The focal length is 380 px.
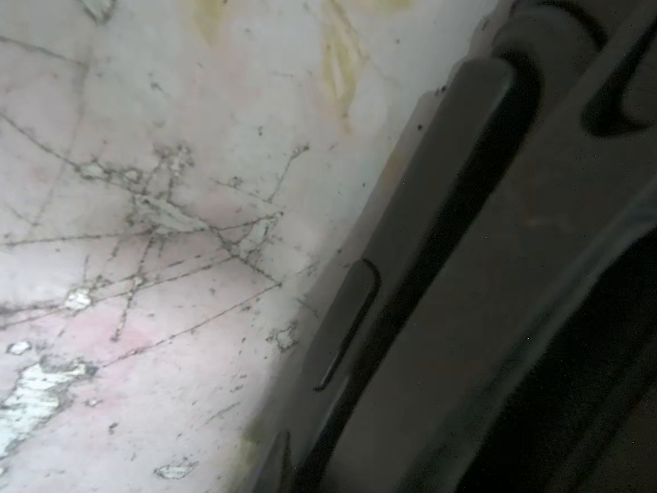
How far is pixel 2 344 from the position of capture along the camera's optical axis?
0.305 ft

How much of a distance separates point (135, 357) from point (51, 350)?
2.1cm

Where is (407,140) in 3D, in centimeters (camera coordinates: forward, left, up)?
(12.9, -2.7, 3.4)

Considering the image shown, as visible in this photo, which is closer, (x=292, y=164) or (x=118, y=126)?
(x=118, y=126)

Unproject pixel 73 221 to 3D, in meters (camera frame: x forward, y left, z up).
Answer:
(0.089, 0.060, 0.005)

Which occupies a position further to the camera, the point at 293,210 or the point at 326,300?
the point at 326,300

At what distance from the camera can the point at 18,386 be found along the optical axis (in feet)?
0.326

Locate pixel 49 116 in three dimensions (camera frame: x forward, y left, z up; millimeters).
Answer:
(79, 58, 25)

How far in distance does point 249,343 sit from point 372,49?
0.315 feet

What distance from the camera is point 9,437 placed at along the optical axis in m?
0.104

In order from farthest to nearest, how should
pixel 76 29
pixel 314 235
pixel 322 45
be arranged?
pixel 314 235
pixel 322 45
pixel 76 29

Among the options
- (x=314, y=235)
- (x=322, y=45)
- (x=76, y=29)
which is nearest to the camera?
(x=76, y=29)

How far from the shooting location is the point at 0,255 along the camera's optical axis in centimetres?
8.5

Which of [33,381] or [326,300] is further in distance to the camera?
[326,300]

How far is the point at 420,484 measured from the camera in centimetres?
6.6

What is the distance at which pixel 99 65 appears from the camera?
0.079 m

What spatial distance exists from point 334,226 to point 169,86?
0.063 meters

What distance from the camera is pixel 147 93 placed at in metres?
0.086

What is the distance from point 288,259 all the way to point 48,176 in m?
0.066

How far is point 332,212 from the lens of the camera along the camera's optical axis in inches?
4.95

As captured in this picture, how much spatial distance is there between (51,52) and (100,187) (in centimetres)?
2.7

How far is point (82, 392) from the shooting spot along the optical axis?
0.358ft
